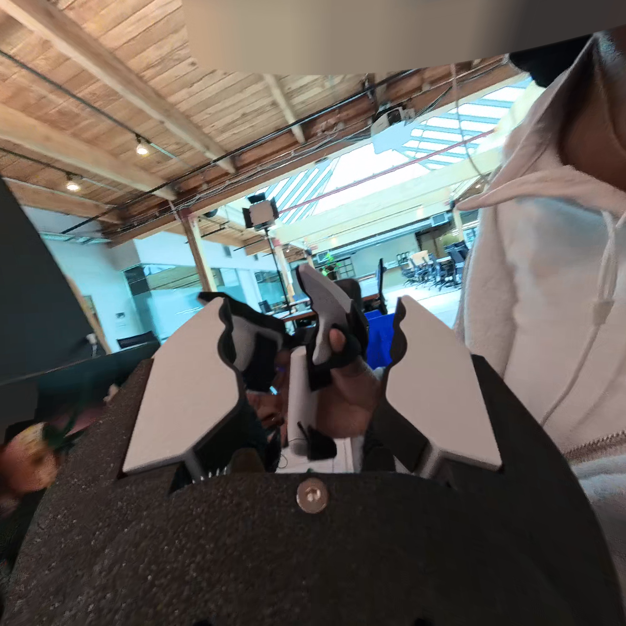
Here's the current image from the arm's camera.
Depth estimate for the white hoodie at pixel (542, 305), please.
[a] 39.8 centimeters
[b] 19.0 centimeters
[b] 19.0 centimeters
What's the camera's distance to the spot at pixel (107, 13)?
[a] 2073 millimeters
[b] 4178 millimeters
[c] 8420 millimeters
[a] 2073 millimeters
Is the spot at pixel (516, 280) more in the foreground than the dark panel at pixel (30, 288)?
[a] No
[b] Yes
[b] Yes
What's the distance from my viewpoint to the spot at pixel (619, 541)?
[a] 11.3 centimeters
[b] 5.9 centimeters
[a] 11.3 centimeters
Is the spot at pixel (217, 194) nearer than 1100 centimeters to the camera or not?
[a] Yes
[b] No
[a] Yes
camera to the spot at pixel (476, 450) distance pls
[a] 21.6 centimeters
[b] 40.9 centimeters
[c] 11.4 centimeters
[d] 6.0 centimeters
[d] 6.0 centimeters
